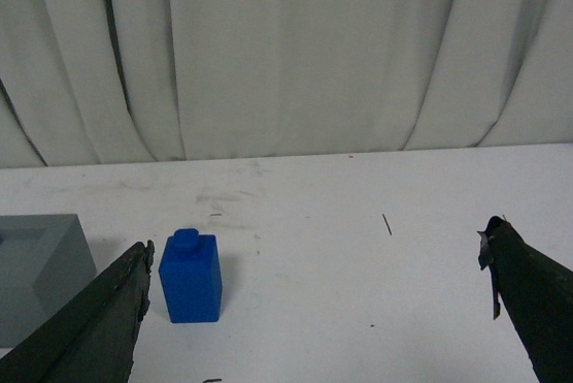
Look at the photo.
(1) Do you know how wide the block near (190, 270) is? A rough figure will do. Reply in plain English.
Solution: That'd be about 2 inches.
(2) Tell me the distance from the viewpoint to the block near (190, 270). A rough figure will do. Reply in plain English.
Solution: Looks like 14 inches.
